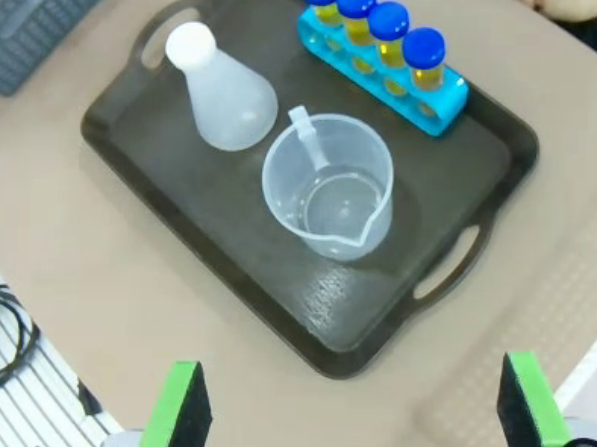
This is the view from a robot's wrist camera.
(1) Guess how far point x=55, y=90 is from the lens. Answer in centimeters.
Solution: approximately 61.4 cm
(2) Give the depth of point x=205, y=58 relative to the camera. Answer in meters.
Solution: approximately 0.415 m
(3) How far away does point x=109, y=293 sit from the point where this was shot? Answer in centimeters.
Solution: approximately 53.4 cm
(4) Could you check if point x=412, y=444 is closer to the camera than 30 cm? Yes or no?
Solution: no
